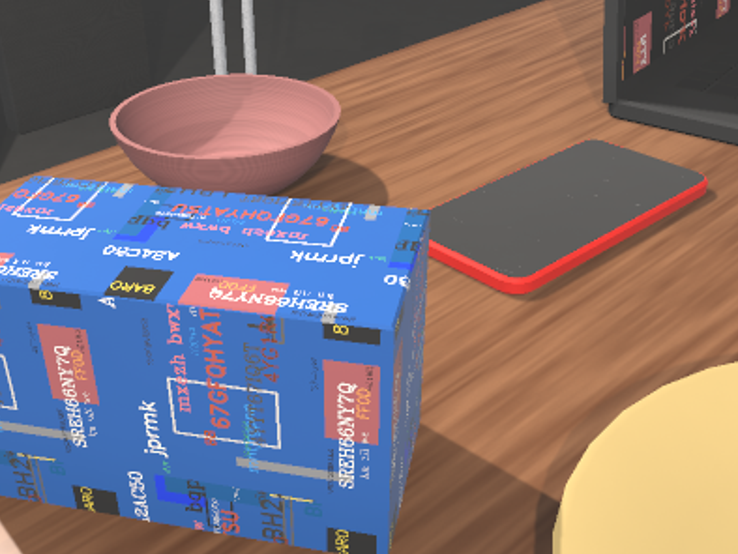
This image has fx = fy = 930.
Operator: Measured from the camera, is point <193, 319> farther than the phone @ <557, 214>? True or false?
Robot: false
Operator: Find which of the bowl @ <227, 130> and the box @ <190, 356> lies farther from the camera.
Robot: bowl
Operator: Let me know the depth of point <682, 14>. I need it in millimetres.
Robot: 605
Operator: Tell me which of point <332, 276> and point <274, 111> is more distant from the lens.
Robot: point <274, 111>
